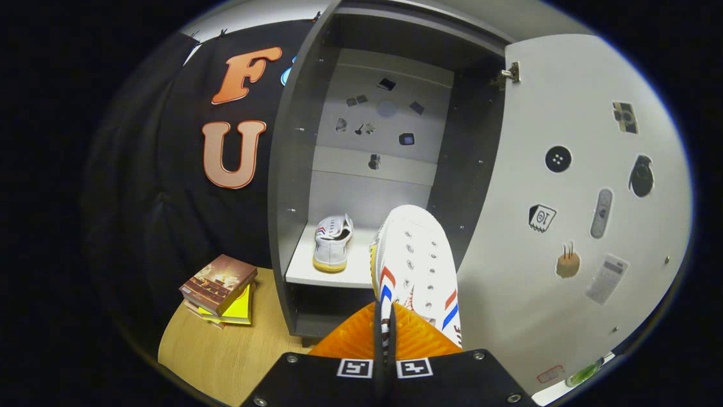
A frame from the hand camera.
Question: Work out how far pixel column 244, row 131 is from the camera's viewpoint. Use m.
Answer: That's 0.608 metres.

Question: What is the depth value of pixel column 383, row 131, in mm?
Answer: 543 millimetres.

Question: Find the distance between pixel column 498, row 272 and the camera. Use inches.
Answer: Estimated at 10.1 inches.

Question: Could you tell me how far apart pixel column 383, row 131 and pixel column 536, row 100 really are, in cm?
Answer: That's roughly 40.2 centimetres.

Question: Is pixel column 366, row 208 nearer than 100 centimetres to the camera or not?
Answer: yes

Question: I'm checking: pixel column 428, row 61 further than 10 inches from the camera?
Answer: yes

